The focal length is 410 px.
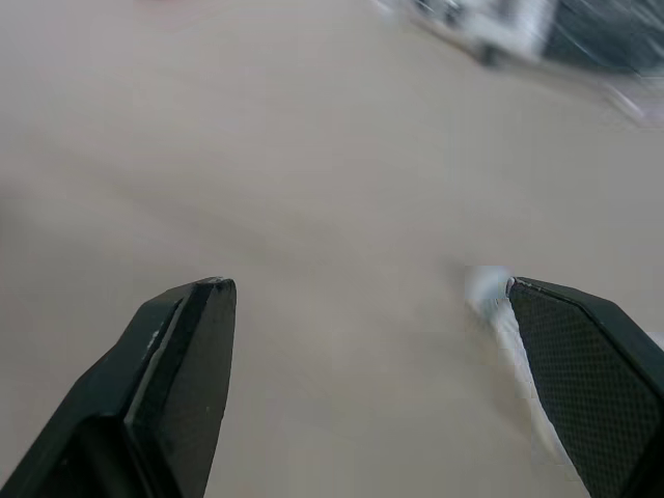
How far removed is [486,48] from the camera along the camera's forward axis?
43.3cm

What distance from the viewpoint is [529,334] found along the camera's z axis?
9.4cm

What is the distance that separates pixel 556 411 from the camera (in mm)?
82

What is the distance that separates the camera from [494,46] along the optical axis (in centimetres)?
42.8

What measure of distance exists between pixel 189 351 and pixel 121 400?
0.013 metres

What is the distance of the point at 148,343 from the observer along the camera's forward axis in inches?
2.55

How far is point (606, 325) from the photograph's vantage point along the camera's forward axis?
0.228ft

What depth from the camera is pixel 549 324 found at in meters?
0.084

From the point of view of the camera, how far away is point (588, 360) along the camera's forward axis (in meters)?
0.071

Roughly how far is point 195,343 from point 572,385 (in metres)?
0.070

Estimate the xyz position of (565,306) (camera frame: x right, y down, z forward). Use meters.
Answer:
(0.045, 0.011, 0.078)

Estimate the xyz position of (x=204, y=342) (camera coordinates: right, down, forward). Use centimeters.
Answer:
(-2.3, 1.7, 7.5)

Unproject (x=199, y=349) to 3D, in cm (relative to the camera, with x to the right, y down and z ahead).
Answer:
(-2.3, 1.8, 7.3)

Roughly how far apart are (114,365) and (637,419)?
7.9cm

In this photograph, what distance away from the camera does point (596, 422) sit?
0.226ft
